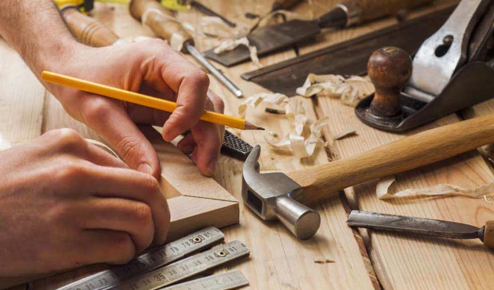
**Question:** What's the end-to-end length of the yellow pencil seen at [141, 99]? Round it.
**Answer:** Roughly 18 cm

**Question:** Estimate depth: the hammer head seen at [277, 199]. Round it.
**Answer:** Roughly 65 cm

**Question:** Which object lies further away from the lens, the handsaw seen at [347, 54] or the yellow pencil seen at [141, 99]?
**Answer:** The handsaw

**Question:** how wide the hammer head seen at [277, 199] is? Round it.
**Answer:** Roughly 4 cm

